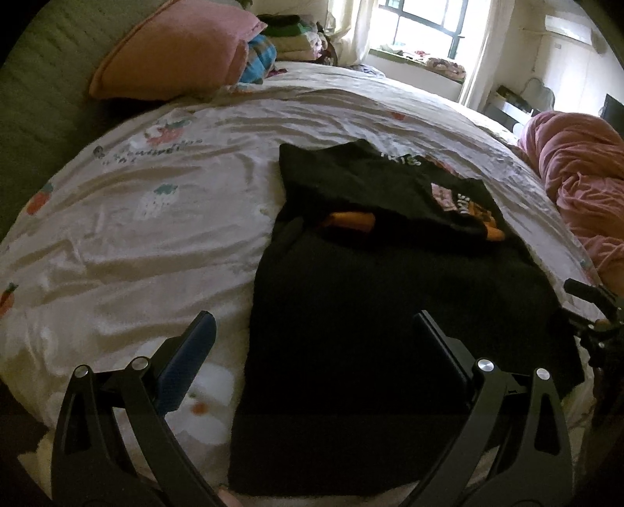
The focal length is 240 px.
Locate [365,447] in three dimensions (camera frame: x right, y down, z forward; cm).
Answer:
(3.3, 12.3, 10.7)

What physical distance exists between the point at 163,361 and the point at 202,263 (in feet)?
0.471

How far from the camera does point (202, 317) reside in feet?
0.328

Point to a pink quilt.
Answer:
[577, 175]

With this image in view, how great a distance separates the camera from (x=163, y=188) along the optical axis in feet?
0.896

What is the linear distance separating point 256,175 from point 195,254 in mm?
155

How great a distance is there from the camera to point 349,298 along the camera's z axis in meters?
0.177

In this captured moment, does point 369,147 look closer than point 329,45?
Yes

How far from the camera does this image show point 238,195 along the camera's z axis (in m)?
0.282

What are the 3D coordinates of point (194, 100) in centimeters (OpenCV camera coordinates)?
(-31.1, -39.5, 49.6)

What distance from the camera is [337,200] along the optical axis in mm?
254

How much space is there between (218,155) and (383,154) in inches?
11.06

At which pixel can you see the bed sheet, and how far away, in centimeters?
(155, 218), 23.5 centimeters

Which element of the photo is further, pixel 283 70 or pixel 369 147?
pixel 283 70

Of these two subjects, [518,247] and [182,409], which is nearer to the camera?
[182,409]

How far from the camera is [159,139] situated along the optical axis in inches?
14.64

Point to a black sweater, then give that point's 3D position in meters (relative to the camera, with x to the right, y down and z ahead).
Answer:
[389,304], at (0.062, 0.044, 0.182)

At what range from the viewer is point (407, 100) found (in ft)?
2.984

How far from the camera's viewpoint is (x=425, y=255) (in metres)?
0.236

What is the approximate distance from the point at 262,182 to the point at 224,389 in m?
0.252
